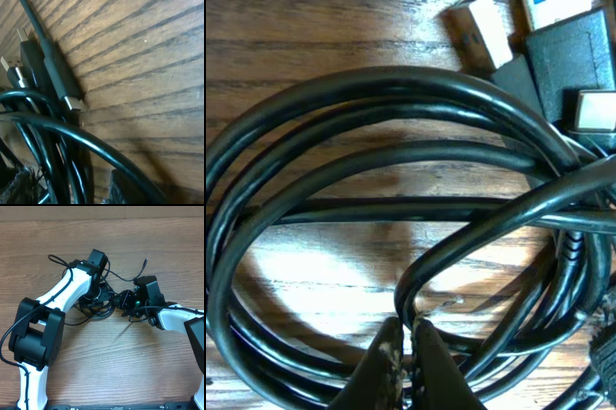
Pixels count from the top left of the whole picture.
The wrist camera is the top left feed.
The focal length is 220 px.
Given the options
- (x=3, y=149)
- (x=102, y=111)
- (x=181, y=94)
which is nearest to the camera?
(x=181, y=94)

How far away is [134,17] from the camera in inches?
3.19

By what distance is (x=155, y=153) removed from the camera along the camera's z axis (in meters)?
0.085

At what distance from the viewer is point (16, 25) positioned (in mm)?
138

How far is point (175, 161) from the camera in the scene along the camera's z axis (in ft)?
0.262

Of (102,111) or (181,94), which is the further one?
(102,111)

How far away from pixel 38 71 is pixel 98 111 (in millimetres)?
39

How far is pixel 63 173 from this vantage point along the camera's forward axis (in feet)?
0.365

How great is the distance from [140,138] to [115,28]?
0.044m

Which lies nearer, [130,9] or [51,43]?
[130,9]

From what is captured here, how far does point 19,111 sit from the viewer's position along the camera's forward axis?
0.360ft

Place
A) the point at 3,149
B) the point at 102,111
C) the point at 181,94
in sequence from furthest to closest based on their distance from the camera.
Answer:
the point at 3,149 > the point at 102,111 > the point at 181,94

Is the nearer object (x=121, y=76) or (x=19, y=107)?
(x=121, y=76)

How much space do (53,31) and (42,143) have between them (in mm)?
59

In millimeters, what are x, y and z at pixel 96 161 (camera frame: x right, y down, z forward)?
(-3, 29, 106)

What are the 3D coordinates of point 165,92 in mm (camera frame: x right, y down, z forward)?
(21, -3, 78)

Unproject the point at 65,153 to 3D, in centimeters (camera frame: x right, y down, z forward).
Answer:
(-1.8, 2.5, 10.7)

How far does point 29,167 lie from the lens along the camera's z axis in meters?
0.158

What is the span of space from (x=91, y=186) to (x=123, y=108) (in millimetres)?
47

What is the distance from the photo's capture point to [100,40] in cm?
9.3

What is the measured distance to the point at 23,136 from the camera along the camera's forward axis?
11.6 cm
